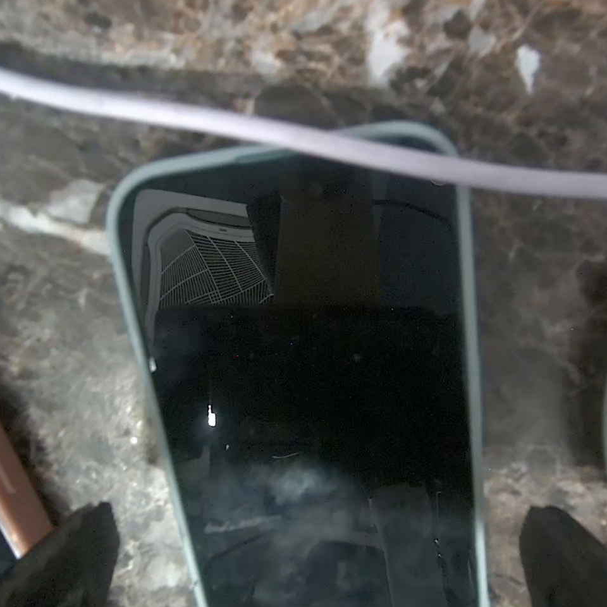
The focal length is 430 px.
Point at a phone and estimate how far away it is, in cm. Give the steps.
Position in the image: (296, 284)
Edge pixels: (150, 409), (480, 391)
Size in pixels = √((480 - 150)² + (409 - 391)²) = 330 px
Physical size ≈ 7.9 cm
Distance from the camera = focal length · physical size / size in pixels = 430 · 7.9 / 330 = 10.3 cm
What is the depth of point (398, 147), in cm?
9.1
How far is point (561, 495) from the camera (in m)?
0.112
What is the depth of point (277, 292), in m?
0.096
